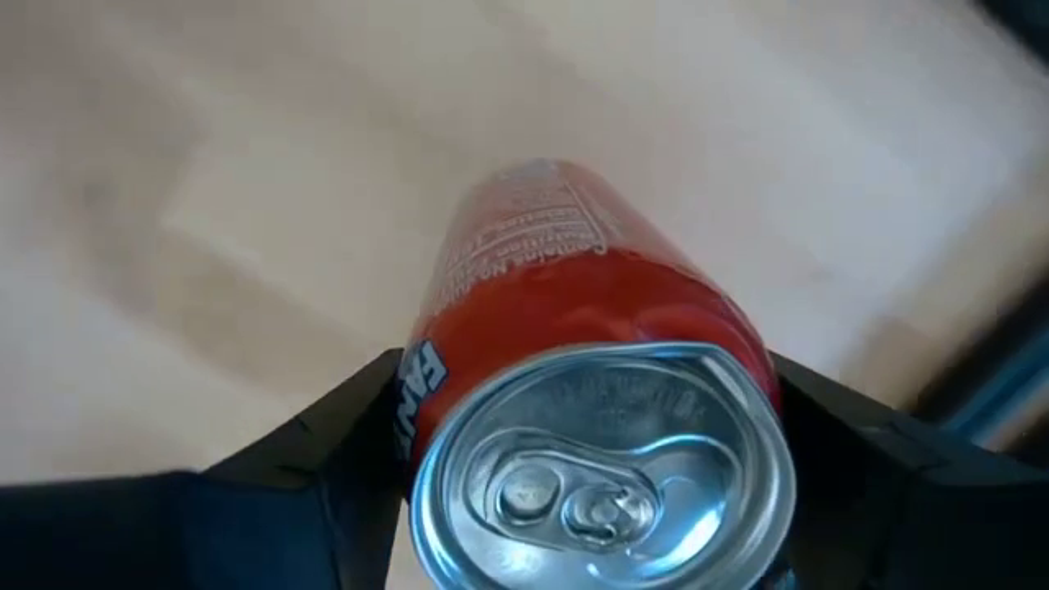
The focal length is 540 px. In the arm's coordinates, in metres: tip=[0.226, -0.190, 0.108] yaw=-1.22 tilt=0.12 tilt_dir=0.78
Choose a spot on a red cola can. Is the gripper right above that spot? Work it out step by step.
Red cola can: at (595, 453)
Going straight down, the gripper lands at: (573, 384)
Error right in the image ≈ 0.001 m
Error up in the image ≈ 0.009 m, ignoring height (the point only appears below the landing spot because of the viewpoint)
Image right, in the arm's axes = (cos(yaw), sin(yaw)) = (cos(-1.22), sin(-1.22)) = (0.344, -0.939)
Image up, in the arm's axes = (-sin(yaw), cos(yaw)) = (0.939, 0.344)
Move = error right × image right + error up × image up = 0.001 × (0.344, -0.939) + 0.009 × (0.939, 0.344) = (0.009, 0.002) m
Goal = tip + move = (0.226, -0.190) + (0.009, 0.002) = (0.235, -0.188) m
Distance to move = √(0.009² + 0.002²) = 0.009 m
Lined up (within 0.02 m)? 0.009 < 0.02, so yes
